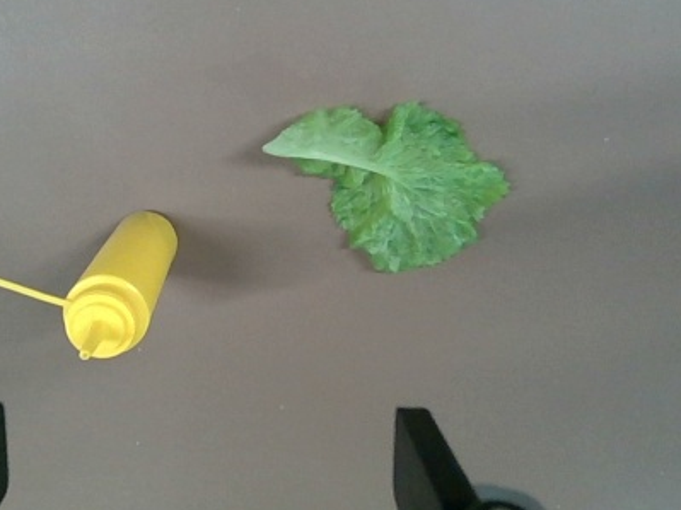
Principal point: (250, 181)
**The yellow bottle's position minus the fingertip position, in camera axes x right, y down, z forward, units of centimeters: what is it?**
(-6.3, 0.5, 19.0)

**From the gripper's fingertips, what is the position of the leaf, in centimeters? Axes: x right, y down, z forward.**
(12.6, -5.3, 30.0)

